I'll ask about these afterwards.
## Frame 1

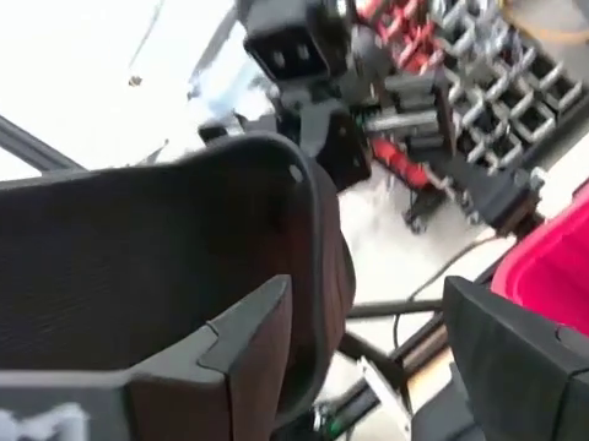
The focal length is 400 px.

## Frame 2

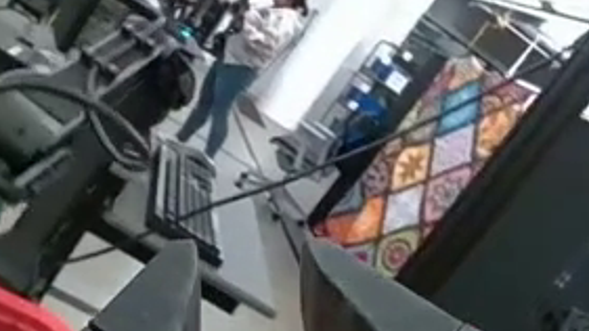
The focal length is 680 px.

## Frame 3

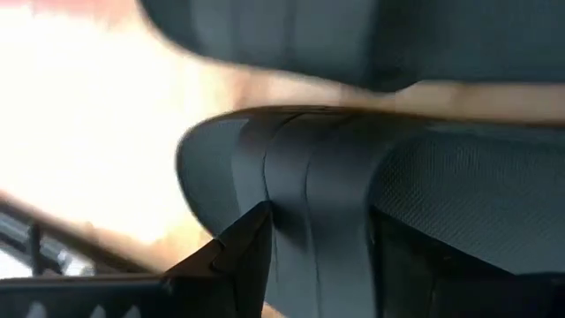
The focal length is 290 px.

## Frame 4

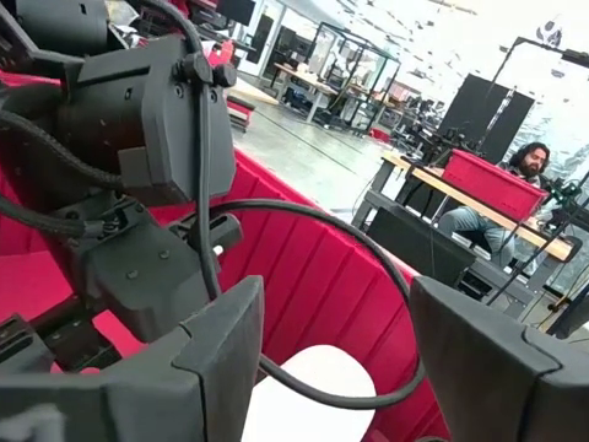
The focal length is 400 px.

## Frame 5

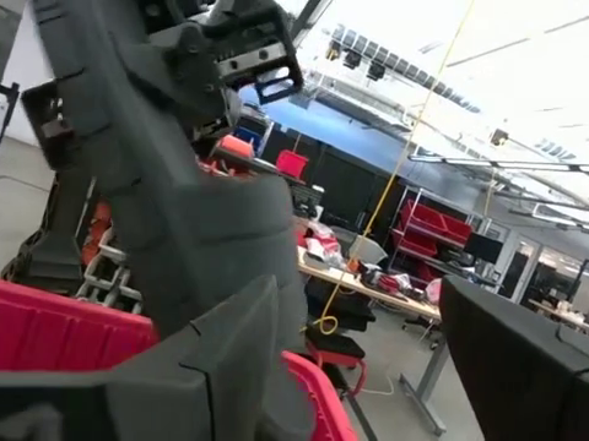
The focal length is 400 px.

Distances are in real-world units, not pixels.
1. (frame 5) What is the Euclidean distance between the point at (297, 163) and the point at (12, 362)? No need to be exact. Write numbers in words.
Two hundred eight centimetres
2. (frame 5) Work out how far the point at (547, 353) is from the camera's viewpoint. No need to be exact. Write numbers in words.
Six centimetres
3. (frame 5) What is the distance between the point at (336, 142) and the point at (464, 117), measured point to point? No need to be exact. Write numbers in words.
One hundred seventy-three centimetres
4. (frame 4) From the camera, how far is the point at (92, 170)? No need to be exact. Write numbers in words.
Nineteen centimetres
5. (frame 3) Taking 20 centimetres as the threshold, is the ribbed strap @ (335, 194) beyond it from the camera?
Nope
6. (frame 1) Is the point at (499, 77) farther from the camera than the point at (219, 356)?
Yep
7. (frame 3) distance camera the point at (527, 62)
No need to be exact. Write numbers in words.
Eight centimetres
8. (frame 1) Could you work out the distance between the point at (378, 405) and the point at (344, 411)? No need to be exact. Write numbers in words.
Ten centimetres
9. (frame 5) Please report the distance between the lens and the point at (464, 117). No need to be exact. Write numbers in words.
Five hundred twelve centimetres
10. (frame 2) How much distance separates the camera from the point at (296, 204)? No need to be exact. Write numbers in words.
Five hundred twenty-four centimetres
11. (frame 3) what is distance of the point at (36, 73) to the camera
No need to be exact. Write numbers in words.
Twenty-three centimetres
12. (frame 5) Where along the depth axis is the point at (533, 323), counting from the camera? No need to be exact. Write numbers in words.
Seven centimetres
